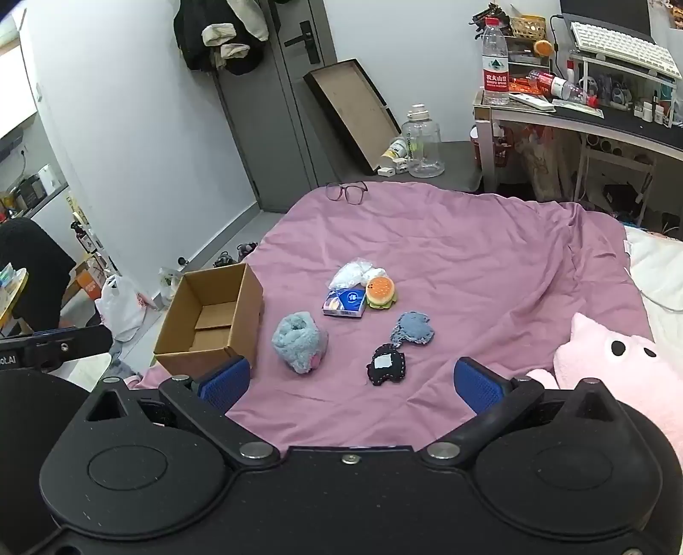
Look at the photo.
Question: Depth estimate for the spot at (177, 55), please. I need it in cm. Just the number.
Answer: 116.8

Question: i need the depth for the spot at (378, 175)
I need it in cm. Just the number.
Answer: 103.8

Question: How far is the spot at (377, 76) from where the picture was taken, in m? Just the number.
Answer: 1.111

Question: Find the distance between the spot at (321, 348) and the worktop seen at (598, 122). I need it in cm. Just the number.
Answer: 79.6

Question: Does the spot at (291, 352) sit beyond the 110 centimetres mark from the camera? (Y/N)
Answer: N.

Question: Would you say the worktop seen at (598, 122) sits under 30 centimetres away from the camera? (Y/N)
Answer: N.

